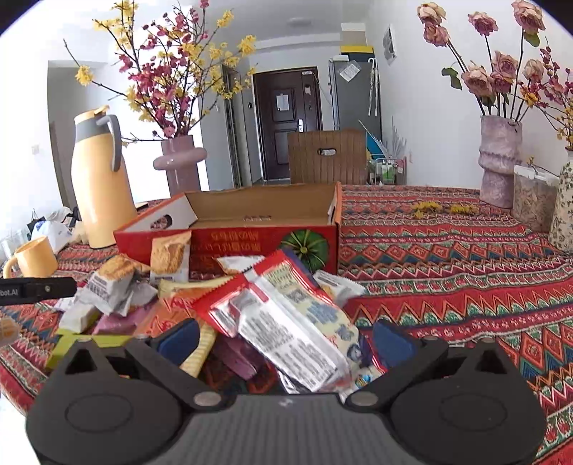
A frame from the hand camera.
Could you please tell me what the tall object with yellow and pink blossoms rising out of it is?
It is a vase holding flowering branches.

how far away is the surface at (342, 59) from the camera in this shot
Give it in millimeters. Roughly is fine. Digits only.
2410

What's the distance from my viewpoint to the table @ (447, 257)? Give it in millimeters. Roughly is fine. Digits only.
325

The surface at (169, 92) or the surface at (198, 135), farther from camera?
surface at (198, 135)

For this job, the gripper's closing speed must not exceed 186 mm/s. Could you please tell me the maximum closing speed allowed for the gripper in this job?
The maximum closing speed allowed is 186 mm/s.

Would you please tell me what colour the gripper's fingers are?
The gripper's fingers are black.

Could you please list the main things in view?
Packets, open box, jug, mug, vases, flowers, table, door

